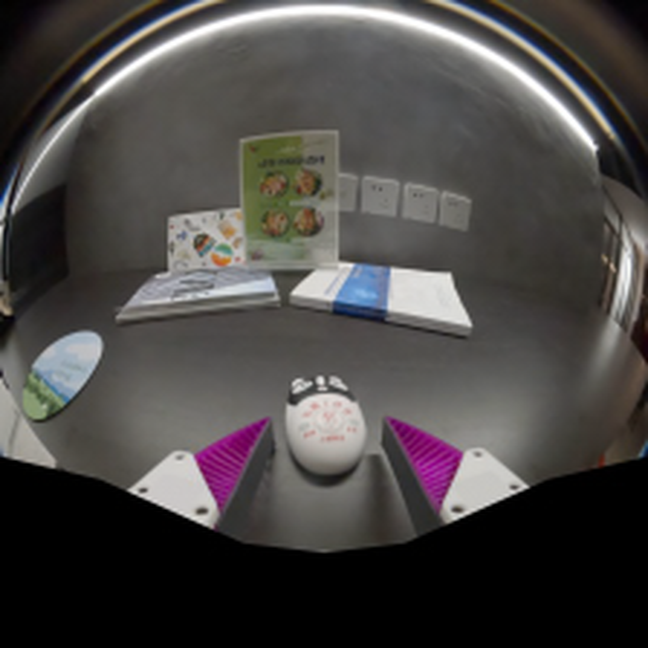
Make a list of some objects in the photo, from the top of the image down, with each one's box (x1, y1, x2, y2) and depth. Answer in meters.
green menu sign: [240, 130, 338, 269]; 0.461 m
white wall socket: [338, 174, 359, 211]; 0.529 m
white wall socket: [362, 176, 399, 217]; 0.535 m
white wall socket: [402, 185, 440, 223]; 0.539 m
white wall socket: [440, 191, 472, 231]; 0.538 m
white patterned card: [168, 208, 246, 272]; 0.554 m
white book with blue band: [289, 263, 472, 336]; 0.422 m
gray magazine: [116, 266, 281, 324]; 0.430 m
white computer mouse: [286, 376, 367, 474]; 0.159 m

